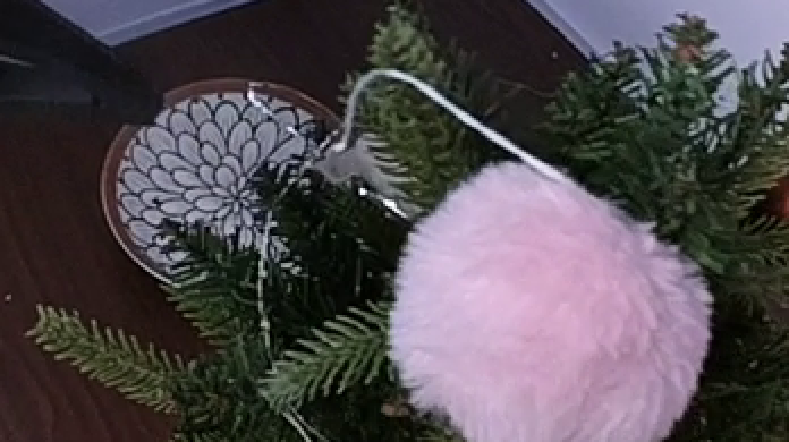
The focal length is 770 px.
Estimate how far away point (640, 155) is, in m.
0.19
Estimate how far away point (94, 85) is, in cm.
15.9
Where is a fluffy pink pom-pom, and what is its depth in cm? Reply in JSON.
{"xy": [549, 327], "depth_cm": 11.9}
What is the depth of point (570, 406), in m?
0.12
